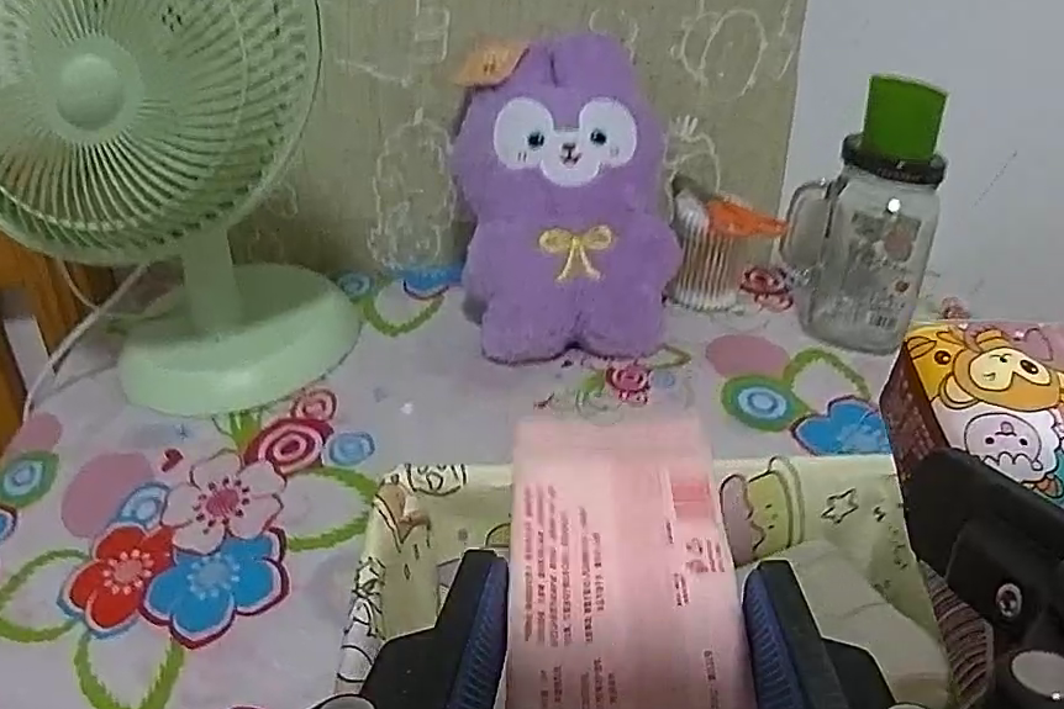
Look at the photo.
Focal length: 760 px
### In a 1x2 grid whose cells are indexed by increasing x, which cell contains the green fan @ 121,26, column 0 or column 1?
column 0

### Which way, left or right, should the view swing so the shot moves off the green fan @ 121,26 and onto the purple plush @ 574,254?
right

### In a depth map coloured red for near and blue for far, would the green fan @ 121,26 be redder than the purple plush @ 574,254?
yes

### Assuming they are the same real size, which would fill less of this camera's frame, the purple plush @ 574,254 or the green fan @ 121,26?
the purple plush

